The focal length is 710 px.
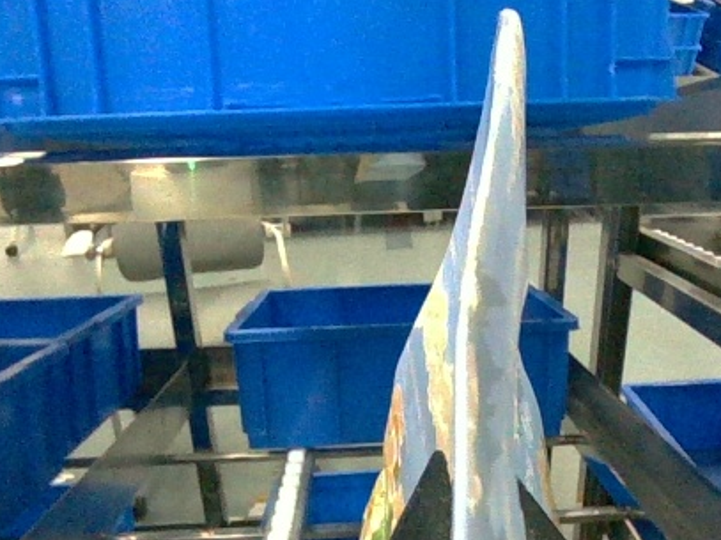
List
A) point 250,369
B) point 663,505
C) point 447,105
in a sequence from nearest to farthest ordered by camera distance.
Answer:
point 447,105 < point 663,505 < point 250,369

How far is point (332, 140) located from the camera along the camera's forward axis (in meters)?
0.457

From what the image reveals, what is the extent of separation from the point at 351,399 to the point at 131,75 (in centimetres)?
59.4

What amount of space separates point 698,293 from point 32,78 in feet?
2.605

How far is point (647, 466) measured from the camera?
2.710 ft

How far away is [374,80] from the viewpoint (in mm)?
419

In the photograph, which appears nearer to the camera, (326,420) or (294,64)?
(294,64)

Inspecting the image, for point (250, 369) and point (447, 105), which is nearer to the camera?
point (447, 105)

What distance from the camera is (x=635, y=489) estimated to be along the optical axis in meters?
0.841

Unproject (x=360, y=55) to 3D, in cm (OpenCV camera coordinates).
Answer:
(0.1, -12.4, 41.8)

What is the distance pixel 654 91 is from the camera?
1.374 ft

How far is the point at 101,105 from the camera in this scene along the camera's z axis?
1.385 feet

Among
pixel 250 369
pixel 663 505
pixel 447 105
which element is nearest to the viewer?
pixel 447 105

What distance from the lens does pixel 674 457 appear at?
77.3cm

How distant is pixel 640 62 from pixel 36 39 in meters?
0.346

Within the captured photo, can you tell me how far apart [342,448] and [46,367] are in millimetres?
387

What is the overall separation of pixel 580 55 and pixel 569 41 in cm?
1.0

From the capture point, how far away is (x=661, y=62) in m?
0.415

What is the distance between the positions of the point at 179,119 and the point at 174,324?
2.691 feet

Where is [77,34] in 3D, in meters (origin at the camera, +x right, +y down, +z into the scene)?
(-0.160, -0.133, 0.418)

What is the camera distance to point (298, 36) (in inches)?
16.45

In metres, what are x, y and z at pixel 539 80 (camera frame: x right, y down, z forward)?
(0.105, -0.111, 0.415)

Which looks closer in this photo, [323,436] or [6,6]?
[6,6]
